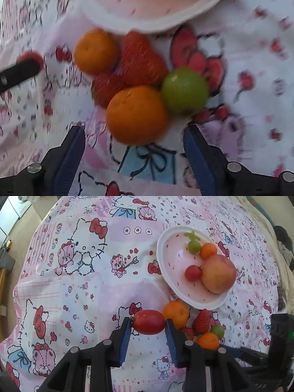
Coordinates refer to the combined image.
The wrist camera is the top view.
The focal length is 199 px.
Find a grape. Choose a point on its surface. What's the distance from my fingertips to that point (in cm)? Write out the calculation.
Where the fingertips would meet: at (135, 133), depth ~ 12.9 cm
Grape: at (185, 90), depth ~ 11.8 cm
Ahead = object depth - fingertip depth = 11.8 - 12.9 = -1.1 cm
Right of the fingertips ~ 3.1 cm
Down from the fingertips ~ -2.9 cm
Distance = sqrt(ahead**2 + right**2 + down**2) = sqrt((-1.1)**2 + 3.1**2 + (-2.9)**2) = 4.4 cm
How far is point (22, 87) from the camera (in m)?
0.270
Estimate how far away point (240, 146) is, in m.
0.110
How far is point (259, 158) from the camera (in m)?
0.100
